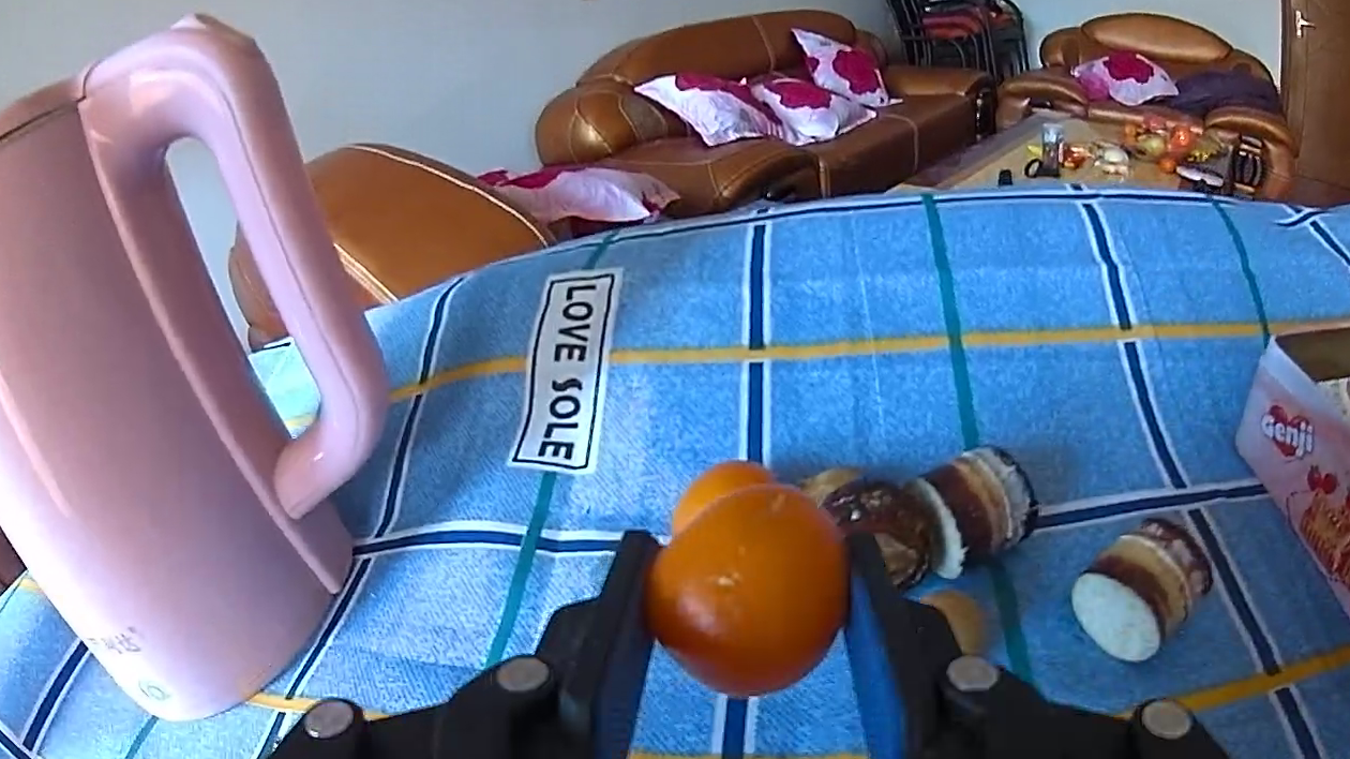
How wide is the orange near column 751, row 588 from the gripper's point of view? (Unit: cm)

3.4

